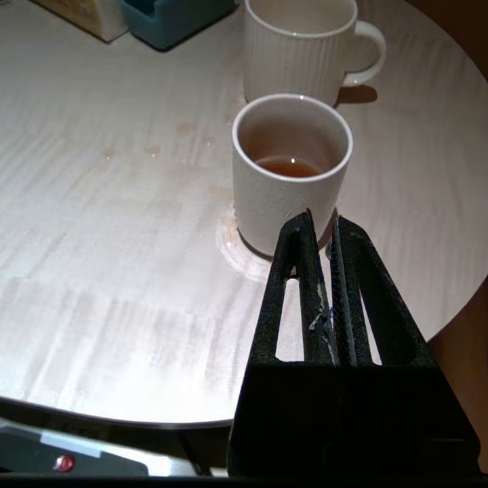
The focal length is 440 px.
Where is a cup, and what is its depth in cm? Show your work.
Position in the image: (278, 68)
Edge pixels: (245, 52), (385, 52)
Size in the image = 385 - 245 = 140 px
Physical size ≈ 12.3 cm
Depth = focal length · physical size / size in the image = 440 · 12.3 / 140 = 38.7 cm
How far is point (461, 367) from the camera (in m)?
0.63
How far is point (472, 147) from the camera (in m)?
0.41
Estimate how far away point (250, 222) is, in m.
0.30
